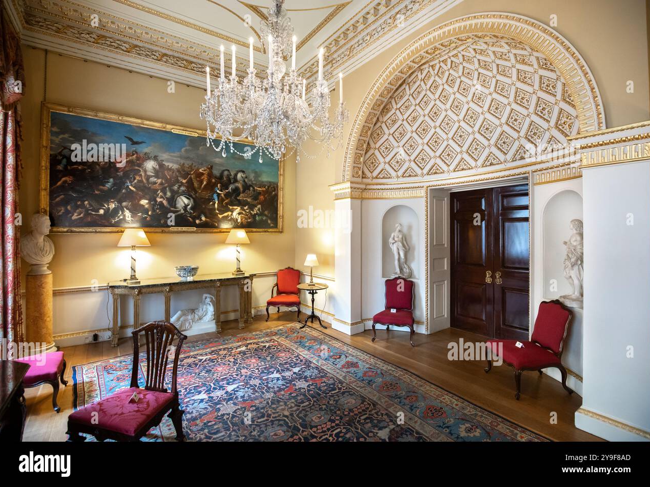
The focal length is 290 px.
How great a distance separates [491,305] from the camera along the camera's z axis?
218 inches

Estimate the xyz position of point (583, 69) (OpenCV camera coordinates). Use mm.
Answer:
(2511, -1694, 2861)

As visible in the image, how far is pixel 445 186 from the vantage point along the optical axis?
217 inches

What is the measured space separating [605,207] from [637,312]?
0.97 m

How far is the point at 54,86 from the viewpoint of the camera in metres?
5.00

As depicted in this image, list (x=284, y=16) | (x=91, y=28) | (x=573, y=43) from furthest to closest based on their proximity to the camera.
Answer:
(x=91, y=28) → (x=284, y=16) → (x=573, y=43)

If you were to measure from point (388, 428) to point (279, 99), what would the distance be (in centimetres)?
380

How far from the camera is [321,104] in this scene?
12.2ft

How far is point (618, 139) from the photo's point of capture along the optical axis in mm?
2653

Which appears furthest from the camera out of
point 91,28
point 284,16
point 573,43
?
point 91,28

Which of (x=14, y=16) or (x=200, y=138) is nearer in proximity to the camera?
(x=14, y=16)

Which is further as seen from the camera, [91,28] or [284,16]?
[91,28]

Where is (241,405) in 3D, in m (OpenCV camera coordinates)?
(-0.94, 1.84, 3.35)

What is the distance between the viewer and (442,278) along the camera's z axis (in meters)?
6.12

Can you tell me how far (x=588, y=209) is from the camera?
2881 millimetres

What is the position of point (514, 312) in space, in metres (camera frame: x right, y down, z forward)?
(3.34, 1.22, 5.22)

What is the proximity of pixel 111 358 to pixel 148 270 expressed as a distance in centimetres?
174

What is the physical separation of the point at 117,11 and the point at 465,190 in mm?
6844

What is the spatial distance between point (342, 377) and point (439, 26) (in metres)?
5.13

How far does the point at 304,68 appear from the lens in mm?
6389

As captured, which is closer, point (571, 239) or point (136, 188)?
point (571, 239)

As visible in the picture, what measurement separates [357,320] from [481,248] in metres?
2.81

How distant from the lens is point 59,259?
199 inches
